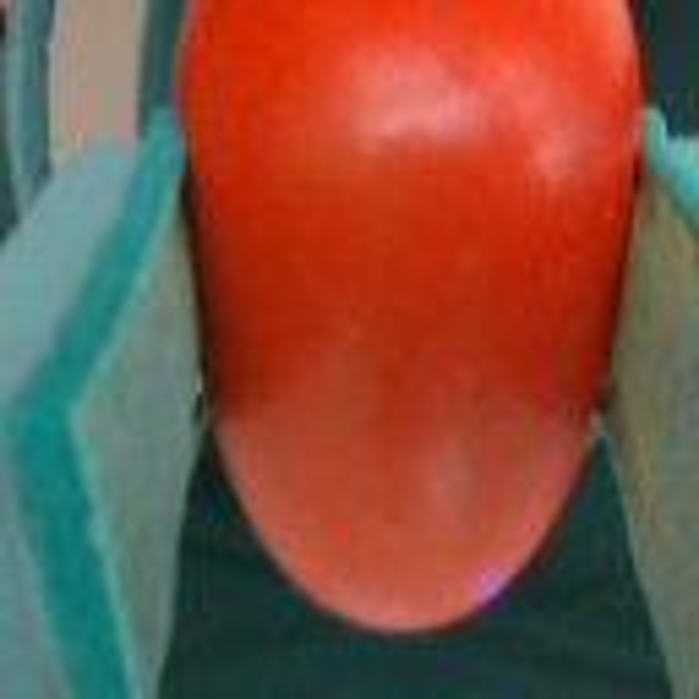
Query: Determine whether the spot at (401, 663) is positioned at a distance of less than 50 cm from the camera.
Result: Yes
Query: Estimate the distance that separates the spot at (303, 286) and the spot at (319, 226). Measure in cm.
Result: The distance is about 0.5 cm.
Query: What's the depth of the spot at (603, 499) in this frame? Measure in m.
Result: 0.272 m, roughly.
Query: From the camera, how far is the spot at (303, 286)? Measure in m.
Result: Looks like 0.063 m.
